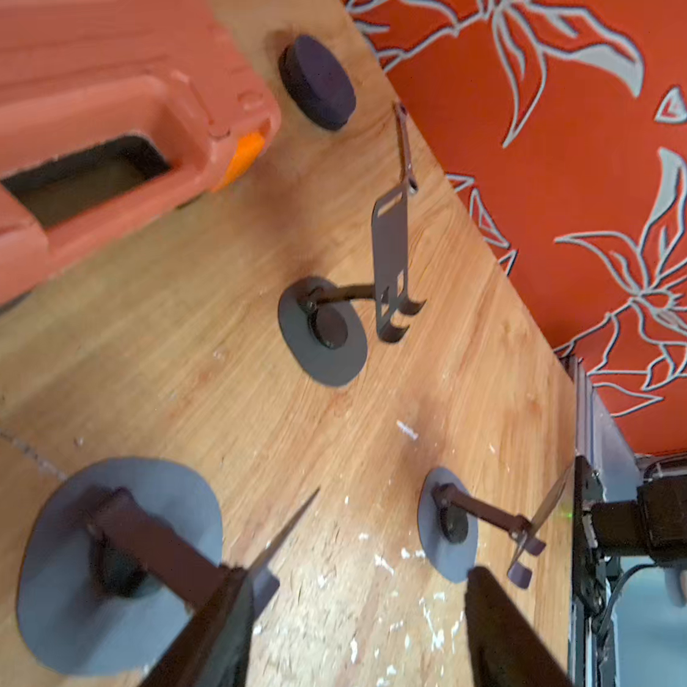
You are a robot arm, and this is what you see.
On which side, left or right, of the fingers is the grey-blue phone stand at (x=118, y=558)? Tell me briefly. It's left for the grey-blue phone stand at (x=118, y=558).
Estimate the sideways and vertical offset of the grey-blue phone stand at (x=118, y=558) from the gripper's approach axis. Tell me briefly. Move the gripper 0.106 m left and 0.069 m down.
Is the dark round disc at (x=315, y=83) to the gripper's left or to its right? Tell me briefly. My answer: left.
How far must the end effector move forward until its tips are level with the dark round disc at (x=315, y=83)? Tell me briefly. Around 0.388 m forward.
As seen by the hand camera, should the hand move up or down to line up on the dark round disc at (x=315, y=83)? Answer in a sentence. It has to go up to point at the dark round disc at (x=315, y=83).
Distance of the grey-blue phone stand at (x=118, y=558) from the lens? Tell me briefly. I'd estimate 0.182 m.
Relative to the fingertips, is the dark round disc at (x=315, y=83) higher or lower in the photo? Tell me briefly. In the photo, the dark round disc at (x=315, y=83) appears higher than the fingertips.
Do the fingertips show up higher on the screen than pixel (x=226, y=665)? Yes.
